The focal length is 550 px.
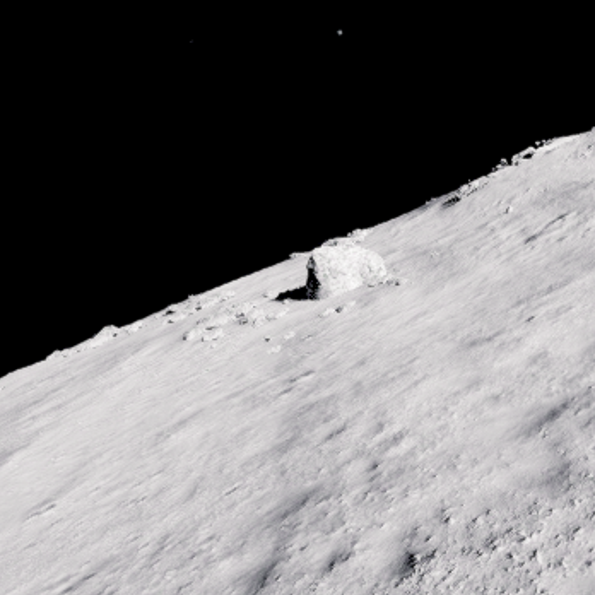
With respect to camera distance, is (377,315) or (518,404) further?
(377,315)

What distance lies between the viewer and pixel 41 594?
10.2m

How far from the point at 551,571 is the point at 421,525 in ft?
6.10

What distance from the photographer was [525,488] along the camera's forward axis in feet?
25.0

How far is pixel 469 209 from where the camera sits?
105 ft

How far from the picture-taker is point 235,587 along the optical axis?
810cm

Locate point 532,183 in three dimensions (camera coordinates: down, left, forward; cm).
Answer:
(-614, -1215, 3087)

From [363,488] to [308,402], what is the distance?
4.84 meters

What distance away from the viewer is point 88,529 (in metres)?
12.0

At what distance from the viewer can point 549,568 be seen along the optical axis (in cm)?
619

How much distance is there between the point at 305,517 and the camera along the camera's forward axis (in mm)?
9166

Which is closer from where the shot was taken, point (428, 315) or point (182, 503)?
point (182, 503)

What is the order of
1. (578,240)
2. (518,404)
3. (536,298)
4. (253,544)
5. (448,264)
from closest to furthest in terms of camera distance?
(253,544) < (518,404) < (536,298) < (578,240) < (448,264)

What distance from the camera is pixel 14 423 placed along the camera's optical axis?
902 inches

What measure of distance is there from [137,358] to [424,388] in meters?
17.2

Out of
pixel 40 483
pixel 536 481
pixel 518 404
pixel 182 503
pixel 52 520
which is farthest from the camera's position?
pixel 40 483

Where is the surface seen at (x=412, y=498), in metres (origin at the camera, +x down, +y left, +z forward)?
(2.84, -1.55, 8.46)

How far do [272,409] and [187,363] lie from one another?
8326 mm

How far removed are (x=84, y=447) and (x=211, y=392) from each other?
14.6 feet

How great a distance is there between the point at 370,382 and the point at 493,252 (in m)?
9.86

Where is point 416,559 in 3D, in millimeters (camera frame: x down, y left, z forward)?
(3100, -1330, 7119)

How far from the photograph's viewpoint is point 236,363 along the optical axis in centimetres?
1974

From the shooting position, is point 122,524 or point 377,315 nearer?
point 122,524
